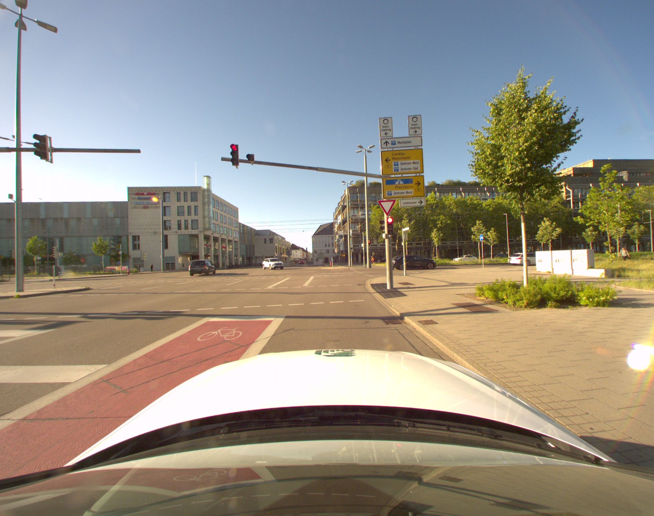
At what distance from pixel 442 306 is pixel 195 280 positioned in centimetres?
1876

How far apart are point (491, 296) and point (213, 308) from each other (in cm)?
840

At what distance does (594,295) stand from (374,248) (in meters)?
61.6

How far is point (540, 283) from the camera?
264 inches

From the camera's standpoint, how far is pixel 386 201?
36.9 feet

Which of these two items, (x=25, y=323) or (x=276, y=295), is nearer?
(x=25, y=323)

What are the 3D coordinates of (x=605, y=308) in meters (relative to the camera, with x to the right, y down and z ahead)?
(6.27, 1.18, 5.59)

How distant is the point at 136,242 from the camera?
60.7 metres

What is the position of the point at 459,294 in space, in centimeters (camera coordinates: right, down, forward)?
(459, 134, 880)

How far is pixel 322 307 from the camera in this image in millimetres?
7527

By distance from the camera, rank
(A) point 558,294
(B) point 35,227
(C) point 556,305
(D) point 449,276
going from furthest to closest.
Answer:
(B) point 35,227 > (D) point 449,276 > (A) point 558,294 > (C) point 556,305

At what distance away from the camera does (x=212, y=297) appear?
32.3ft

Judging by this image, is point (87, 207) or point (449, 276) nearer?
point (449, 276)

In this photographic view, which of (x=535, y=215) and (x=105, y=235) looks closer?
(x=105, y=235)

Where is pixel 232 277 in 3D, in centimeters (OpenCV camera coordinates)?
(-906, 183, 2232)

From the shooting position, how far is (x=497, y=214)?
61.9 metres

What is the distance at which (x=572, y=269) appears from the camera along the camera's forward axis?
14087 mm

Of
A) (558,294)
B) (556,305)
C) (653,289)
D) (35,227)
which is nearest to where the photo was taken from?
(556,305)

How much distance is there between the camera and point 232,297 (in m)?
9.74

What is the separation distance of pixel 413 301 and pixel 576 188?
9399cm

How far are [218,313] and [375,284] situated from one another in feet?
27.7

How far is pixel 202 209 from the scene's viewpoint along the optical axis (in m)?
62.8

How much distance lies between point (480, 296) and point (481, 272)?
36.2 ft
